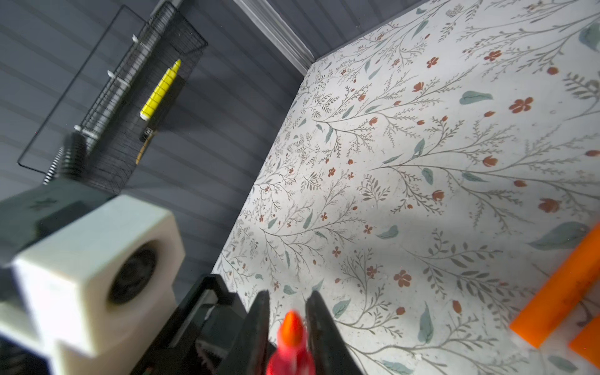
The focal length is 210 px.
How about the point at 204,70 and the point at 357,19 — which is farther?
the point at 204,70

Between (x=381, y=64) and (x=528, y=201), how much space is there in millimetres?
318

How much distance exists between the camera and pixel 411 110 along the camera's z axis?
0.995ft

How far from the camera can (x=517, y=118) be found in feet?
0.67

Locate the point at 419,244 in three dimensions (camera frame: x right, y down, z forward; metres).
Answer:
(0.139, 0.062, 0.224)

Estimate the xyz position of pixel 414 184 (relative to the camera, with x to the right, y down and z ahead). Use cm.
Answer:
(15.3, 0.2, 25.5)

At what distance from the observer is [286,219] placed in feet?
1.38

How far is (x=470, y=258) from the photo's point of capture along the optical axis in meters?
0.19

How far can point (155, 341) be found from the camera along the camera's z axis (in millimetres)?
104

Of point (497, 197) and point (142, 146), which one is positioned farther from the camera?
point (142, 146)

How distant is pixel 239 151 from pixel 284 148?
0.16m

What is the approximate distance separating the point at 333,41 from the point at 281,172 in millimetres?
398

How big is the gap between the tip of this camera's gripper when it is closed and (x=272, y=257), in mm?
323

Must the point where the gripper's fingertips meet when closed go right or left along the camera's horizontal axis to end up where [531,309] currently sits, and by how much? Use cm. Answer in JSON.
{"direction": "right", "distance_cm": 17.0}

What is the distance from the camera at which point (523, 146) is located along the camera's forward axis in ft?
0.64

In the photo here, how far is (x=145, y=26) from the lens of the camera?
0.47m

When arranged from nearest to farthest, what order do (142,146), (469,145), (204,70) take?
(469,145)
(142,146)
(204,70)

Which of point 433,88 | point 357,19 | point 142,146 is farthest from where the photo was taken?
point 357,19

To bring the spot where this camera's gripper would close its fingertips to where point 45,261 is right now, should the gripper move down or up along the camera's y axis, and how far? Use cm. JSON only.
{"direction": "up", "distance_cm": 3.3}

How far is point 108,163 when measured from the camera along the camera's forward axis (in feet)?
1.55

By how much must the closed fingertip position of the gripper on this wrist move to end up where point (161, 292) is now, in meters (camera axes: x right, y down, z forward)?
(-0.045, -0.013, -0.018)

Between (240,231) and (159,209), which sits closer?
(159,209)

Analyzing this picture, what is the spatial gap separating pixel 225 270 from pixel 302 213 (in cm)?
26.9

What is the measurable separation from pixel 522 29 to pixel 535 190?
0.19 metres

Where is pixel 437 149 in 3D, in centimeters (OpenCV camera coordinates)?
(17.9, -3.7, 25.1)

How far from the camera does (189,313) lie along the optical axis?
0.12 meters

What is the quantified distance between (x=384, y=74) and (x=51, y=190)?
1.443ft
